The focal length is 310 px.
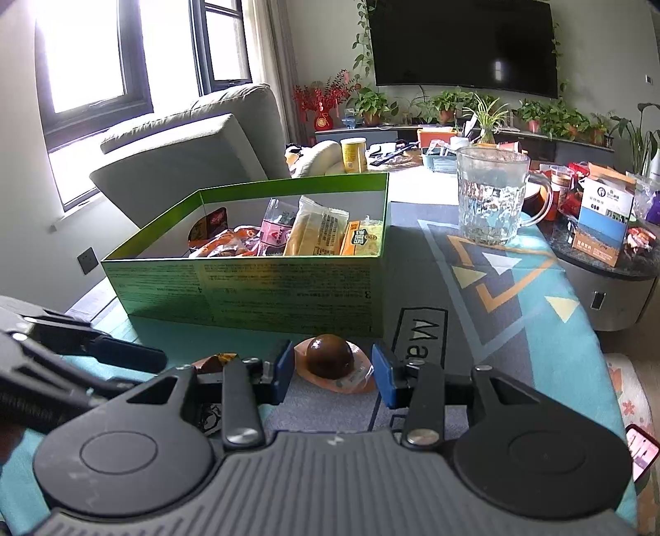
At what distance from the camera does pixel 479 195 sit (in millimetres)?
295

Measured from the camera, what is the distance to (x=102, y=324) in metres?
0.270

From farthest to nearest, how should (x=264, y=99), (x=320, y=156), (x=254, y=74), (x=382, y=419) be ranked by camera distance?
(x=254, y=74)
(x=320, y=156)
(x=264, y=99)
(x=382, y=419)

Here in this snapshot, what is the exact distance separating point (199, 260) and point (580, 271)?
80.4 cm

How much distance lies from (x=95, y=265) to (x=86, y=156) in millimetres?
504

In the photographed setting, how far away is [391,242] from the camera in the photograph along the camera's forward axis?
1.139 ft

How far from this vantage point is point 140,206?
2.611 ft

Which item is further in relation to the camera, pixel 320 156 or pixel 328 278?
pixel 320 156

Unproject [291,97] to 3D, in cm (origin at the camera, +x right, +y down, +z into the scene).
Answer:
(-34.8, -148.2, 225.6)

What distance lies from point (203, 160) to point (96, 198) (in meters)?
0.769

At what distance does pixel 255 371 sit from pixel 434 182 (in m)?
0.857

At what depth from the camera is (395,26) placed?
6.000 feet

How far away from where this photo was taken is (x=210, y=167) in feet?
2.073

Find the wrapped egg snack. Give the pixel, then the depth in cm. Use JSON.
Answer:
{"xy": [330, 353], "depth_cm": 13.8}

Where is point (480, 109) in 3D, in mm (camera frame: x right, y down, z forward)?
(615, -685, 1040)

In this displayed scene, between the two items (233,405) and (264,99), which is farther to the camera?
(264,99)

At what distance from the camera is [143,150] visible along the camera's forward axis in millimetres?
598

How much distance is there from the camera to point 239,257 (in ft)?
0.672
